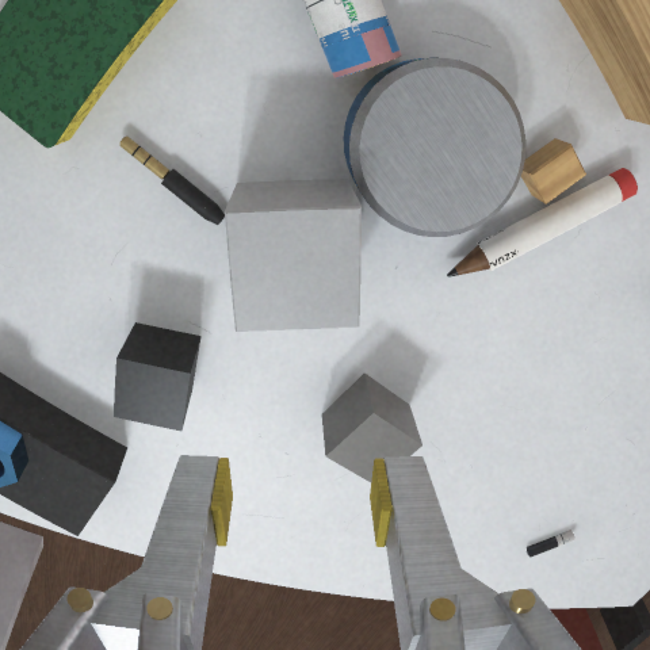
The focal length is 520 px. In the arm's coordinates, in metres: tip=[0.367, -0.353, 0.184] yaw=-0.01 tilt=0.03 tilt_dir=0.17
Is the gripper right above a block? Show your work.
Block: pixel (294, 255)
Spot straight below the gripper: (294, 281)
Gap right in the picture ≈ 0.000 m
Gap up in the picture ≈ 0.012 m
Picture right, in the arm's axes = (cos(yaw), sin(yaw)) = (cos(-0.01), sin(-0.01)) = (1.000, -0.010)
Picture up, in the arm's axes = (-sin(yaw), cos(yaw)) = (0.010, 1.000)
Move = gap right × picture right + gap up × picture up = 0.000 × (1.000, -0.010) + 0.012 × (0.010, 1.000) = (0.000, 0.012) m
Goal = tip + move = (0.367, -0.353) + (0.000, 0.012) = (0.367, -0.341) m
Length of the move = √(0.000² + 0.012²) = 0.012 m
Lined up (within 0.02 m)? 0.012 < 0.02, so yes
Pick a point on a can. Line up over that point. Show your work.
Can: pixel (435, 145)
Spot straight below the gripper: (294, 281)
Gap right in the picture ≈ 0.062 m
Gap up in the picture ≈ 0.057 m
Picture right, in the arm's axes = (cos(yaw), sin(yaw)) = (cos(-0.01), sin(-0.01)) = (1.000, -0.010)
Picture up, in the arm's axes = (-sin(yaw), cos(yaw)) = (0.010, 1.000)
Move = gap right × picture right + gap up × picture up = 0.062 × (1.000, -0.010) + 0.057 × (0.010, 1.000) = (0.063, 0.056) m
Goal = tip + move = (0.367, -0.353) + (0.063, 0.056) = (0.430, -0.297) m
Length of the move = √(0.063² + 0.056²) = 0.084 m
Lined up already (within 0.02 m)? 0.084 ≥ 0.02, so no
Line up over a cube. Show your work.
Cube: pixel (369, 427)
Spot straight below the gripper: (294, 281)
Gap right in the picture ≈ 0.041 m
Gap up in the picture ≈ -0.095 m
Picture right, in the arm's axes = (cos(yaw), sin(yaw)) = (cos(-0.01), sin(-0.01)) = (1.000, -0.010)
Picture up, in the arm's axes = (-sin(yaw), cos(yaw)) = (0.010, 1.000)
Move = gap right × picture right + gap up × picture up = 0.041 × (1.000, -0.010) + (-0.095) × (0.010, 1.000) = (0.040, -0.095) m
Goal = tip + move = (0.367, -0.353) + (0.040, -0.095) = (0.407, -0.448) m
Length of the move = √(0.040² + (-0.095)²) = 0.103 m
Lined up already (within 0.02 m)? 0.103 ≥ 0.02, so no
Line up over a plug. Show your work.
Plug: pixel (176, 183)
Spot straight below the gripper: (294, 281)
Gap right in the picture ≈ -0.058 m
Gap up in the picture ≈ 0.033 m
Picture right, in the arm's axes = (cos(yaw), sin(yaw)) = (cos(-0.01), sin(-0.01)) = (1.000, -0.010)
Picture up, in the arm's axes = (-sin(yaw), cos(yaw)) = (0.010, 1.000)
Move = gap right × picture right + gap up × picture up = -0.058 × (1.000, -0.010) + 0.033 × (0.010, 1.000) = (-0.058, 0.034) m
Goal = tip + move = (0.367, -0.353) + (-0.058, 0.034) = (0.309, -0.319) m
Length of the move = √((-0.058)² + 0.034²) = 0.067 m
Lined up already (within 0.02 m)? 0.067 ≥ 0.02, so no
